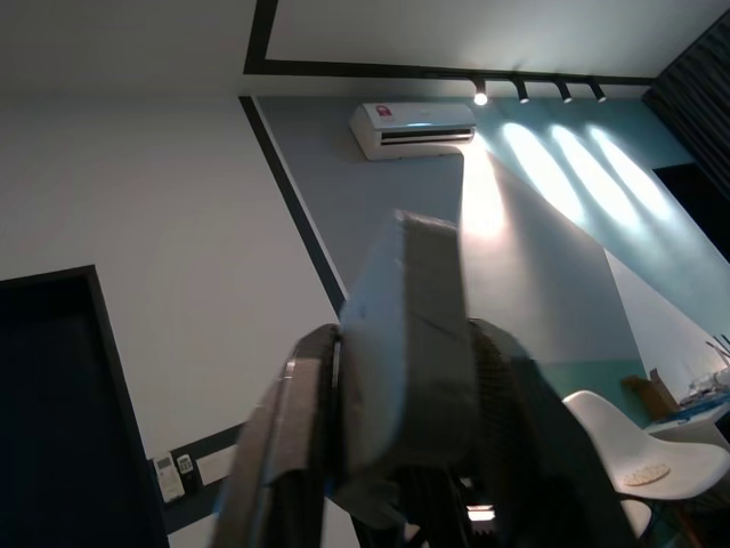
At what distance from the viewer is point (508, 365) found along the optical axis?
0.080m

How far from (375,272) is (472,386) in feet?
0.105

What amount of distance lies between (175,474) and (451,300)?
4.190ft

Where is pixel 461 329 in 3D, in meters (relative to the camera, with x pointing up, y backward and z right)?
(-0.010, -0.076, 0.016)

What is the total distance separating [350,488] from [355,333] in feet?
0.093

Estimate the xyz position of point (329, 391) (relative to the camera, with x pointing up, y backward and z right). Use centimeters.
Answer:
(-2.3, -8.6, -0.7)

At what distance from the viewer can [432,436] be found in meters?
0.069

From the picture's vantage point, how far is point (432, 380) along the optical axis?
7.0 centimetres

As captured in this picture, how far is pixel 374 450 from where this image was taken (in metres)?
0.072

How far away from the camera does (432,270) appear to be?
0.082 metres

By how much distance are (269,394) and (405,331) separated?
0.028 m

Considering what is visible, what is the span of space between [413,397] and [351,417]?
1.8cm

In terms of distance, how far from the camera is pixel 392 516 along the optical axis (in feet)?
0.309

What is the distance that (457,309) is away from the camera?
0.257 ft

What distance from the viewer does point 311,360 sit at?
89mm

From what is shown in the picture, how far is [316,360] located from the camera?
0.089 meters

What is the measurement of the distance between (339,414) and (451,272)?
3.4 cm

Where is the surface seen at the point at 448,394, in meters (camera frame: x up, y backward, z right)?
(-0.019, -0.070, 0.013)
